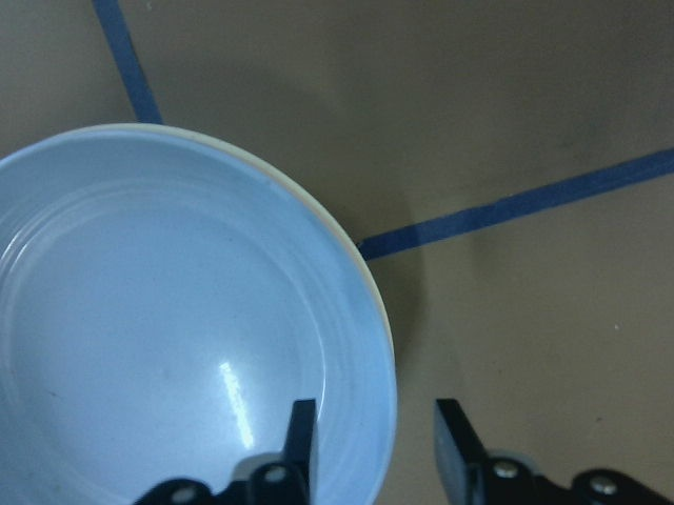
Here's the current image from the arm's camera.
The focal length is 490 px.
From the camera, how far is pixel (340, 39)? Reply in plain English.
19.2 centimeters.

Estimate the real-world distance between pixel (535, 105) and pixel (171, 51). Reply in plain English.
approx 14.7 centimeters

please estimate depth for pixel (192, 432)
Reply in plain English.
23.0 centimeters from the camera.

